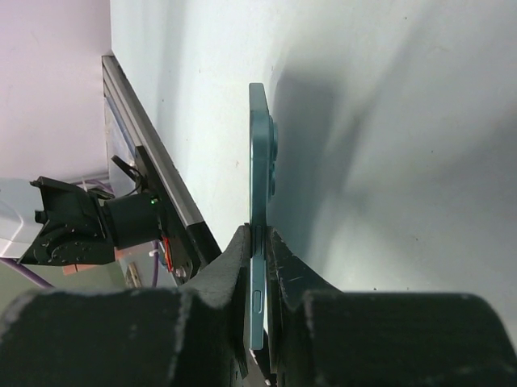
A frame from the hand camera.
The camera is 11.8 cm above the table.
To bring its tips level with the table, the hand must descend 4.1 cm.
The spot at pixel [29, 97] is 11.7 cm above the table.
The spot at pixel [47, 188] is 12.1 cm above the table.
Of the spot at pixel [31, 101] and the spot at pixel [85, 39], the spot at pixel [85, 39] is lower.
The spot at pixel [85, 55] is 2.8 cm above the table.
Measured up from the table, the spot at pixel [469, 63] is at 0.0 cm.
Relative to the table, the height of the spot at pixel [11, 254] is 16.2 cm.
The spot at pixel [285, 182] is 0.0 cm above the table.
